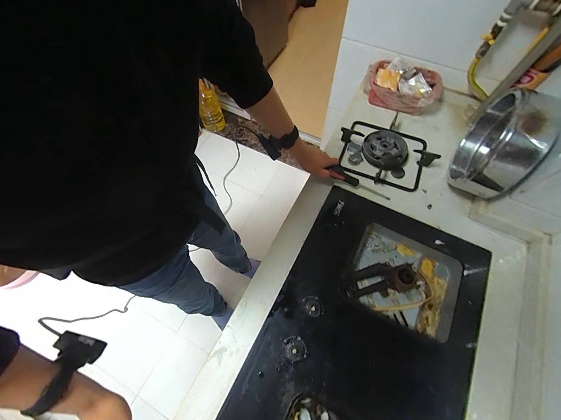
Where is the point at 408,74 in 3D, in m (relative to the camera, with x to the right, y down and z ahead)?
(0.419, -0.445, 0.785)

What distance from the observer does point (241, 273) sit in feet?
4.299

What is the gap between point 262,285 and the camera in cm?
58.6

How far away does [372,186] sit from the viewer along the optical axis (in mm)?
684

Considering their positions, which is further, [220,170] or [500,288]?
[220,170]

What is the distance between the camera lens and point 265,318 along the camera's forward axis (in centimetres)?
55.6

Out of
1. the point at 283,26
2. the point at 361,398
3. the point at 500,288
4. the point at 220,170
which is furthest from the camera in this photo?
the point at 283,26

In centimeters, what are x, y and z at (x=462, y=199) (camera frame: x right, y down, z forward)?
(49.3, -2.9, 64.8)

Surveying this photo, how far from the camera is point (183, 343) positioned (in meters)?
1.212

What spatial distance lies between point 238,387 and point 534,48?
107.1 cm

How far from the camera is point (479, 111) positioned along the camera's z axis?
747mm

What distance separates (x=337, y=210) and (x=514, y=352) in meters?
0.458

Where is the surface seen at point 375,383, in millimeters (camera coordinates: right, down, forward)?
(190, 348, 480)

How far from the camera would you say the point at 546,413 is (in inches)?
16.76

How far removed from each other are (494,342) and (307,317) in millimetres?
390

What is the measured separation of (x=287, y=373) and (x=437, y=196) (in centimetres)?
59.4

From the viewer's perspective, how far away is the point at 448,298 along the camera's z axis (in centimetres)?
61.7

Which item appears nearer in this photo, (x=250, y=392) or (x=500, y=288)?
(x=250, y=392)

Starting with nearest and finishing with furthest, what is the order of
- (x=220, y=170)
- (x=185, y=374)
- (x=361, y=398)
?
(x=361, y=398) → (x=185, y=374) → (x=220, y=170)

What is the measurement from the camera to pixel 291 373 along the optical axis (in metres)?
0.498

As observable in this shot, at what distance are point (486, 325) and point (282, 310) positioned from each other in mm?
442

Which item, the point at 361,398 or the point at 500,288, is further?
the point at 500,288

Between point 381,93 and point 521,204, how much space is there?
18.75 inches
